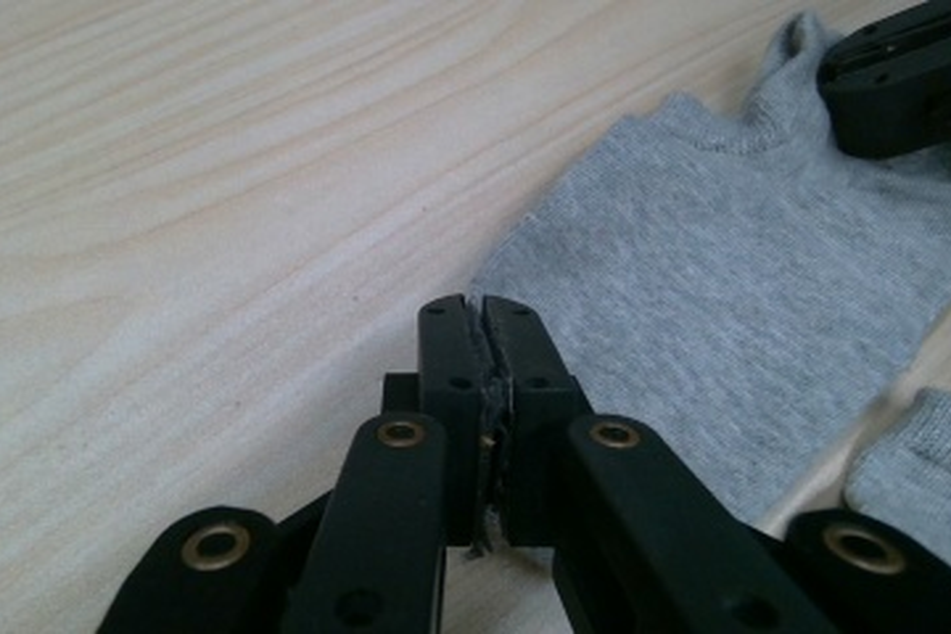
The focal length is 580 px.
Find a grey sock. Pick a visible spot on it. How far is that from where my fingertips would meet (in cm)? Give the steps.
Where the fingertips would meet: pixel (474, 355), depth ≈ 11.4 cm
Grey sock: pixel (738, 265), depth ≈ 12.0 cm
Ahead = object depth - fingertip depth = 12.0 - 11.4 = 0.6 cm
Right of the fingertips ≈ 5.6 cm
Down from the fingertips ≈ -1.8 cm
Total distance = sqrt(ahead^2 + right^2 + down^2) = sqrt(0.6^2 + 5.6^2 + (-1.8)^2) = 5.9 cm
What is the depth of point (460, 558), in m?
0.103
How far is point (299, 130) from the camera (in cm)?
14.4
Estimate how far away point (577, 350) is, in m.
0.106
